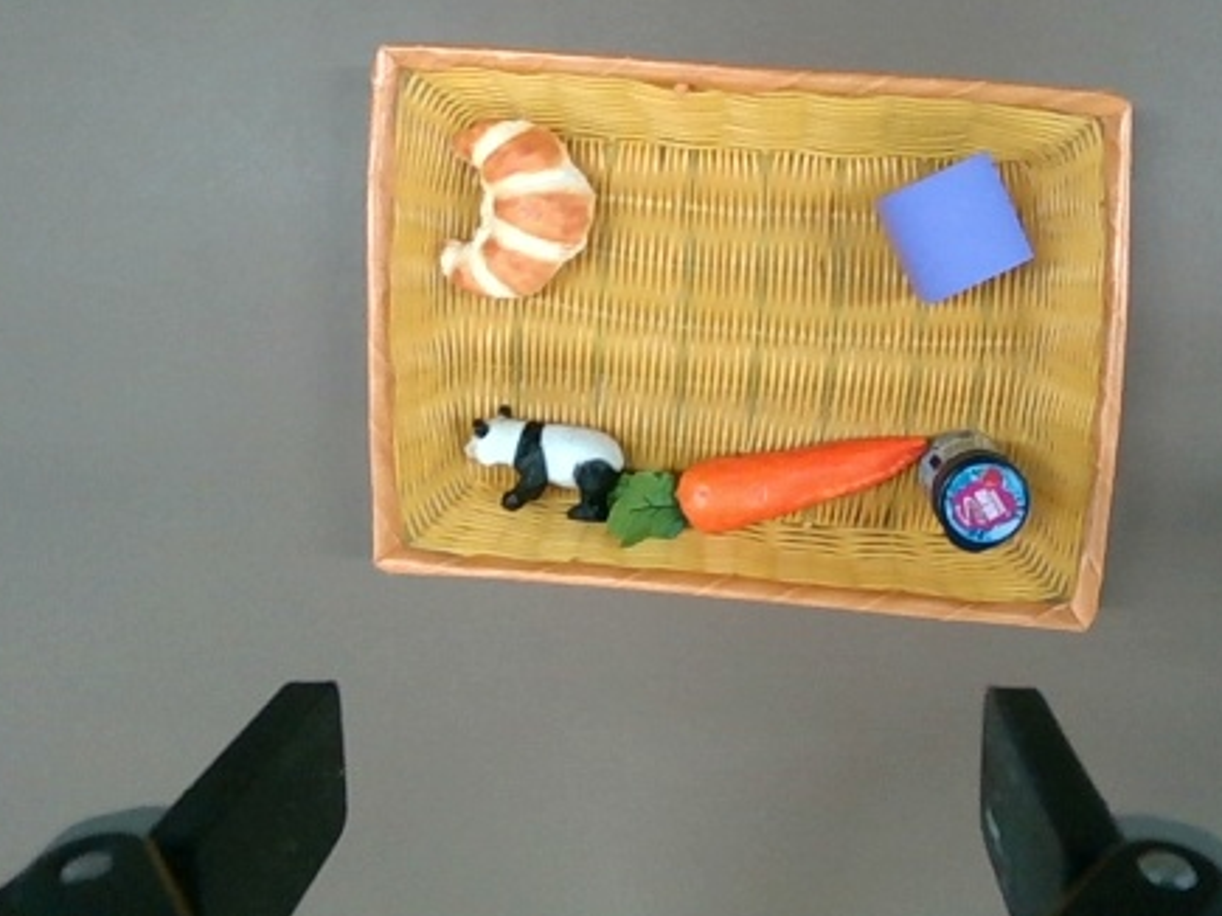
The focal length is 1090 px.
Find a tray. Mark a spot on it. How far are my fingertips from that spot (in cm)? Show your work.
Where the fingertips would meet: pixel (662, 752), depth ≈ 16.4 cm
Tray: pixel (751, 583), depth ≈ 59.1 cm
Forward = object depth - fingertip depth = 59.1 - 16.4 = 42.7 cm
Right of the fingertips ≈ 2.1 cm
Down from the fingertips ≈ 6.9 cm
Straight-line distance = sqrt(forward^2 + right^2 + down^2) = sqrt(42.7^2 + 2.1^2 + 6.9^2) = 43.3 cm
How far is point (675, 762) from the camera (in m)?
0.667
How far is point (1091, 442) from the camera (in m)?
0.575
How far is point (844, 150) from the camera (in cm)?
61.1
